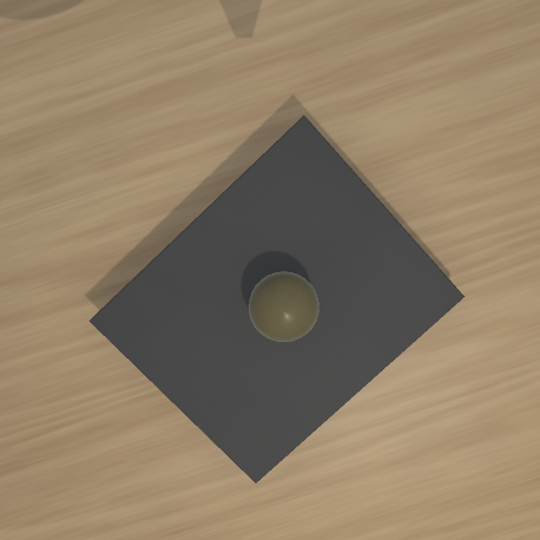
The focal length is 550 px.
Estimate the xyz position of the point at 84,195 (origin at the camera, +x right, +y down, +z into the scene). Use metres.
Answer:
(-0.126, -0.051, 0.380)

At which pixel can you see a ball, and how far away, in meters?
(283, 307), 0.312 meters

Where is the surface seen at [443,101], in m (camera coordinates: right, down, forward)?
(0.118, -0.114, 0.373)

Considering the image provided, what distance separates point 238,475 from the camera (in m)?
0.403

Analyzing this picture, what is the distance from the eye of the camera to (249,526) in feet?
1.338

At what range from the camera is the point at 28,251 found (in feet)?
1.260

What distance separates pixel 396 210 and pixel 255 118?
0.116 meters

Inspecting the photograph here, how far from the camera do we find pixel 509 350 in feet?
1.290

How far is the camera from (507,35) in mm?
369

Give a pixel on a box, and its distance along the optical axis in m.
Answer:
(217,276), 0.353 m

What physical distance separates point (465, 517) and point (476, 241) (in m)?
0.211

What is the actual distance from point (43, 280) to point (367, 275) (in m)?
0.223

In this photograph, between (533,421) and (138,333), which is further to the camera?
(533,421)

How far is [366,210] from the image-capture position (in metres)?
0.348

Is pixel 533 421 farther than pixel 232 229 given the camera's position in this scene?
Yes

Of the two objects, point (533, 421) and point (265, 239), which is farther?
point (533, 421)

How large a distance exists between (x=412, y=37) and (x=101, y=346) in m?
0.300

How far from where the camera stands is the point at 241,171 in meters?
0.378

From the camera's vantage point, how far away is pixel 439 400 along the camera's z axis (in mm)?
397
